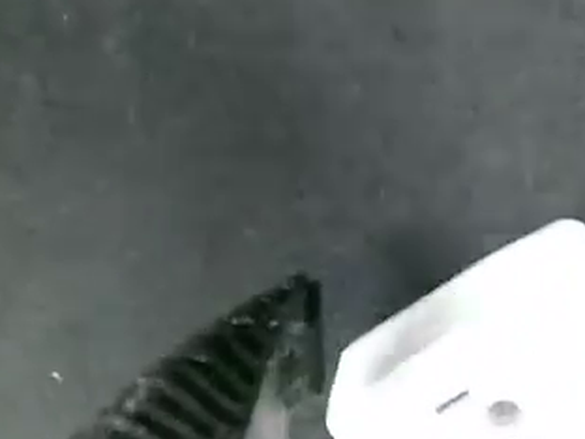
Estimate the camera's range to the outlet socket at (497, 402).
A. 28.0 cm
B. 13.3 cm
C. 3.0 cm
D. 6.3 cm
B.

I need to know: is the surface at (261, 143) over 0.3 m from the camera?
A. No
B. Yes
A.

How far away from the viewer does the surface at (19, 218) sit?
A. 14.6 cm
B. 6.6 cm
A.

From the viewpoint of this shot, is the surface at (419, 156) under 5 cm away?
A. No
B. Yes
A.

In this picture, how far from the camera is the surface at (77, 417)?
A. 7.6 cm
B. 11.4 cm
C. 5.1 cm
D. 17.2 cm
D.

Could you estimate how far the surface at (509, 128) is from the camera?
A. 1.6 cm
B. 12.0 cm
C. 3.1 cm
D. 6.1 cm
B.

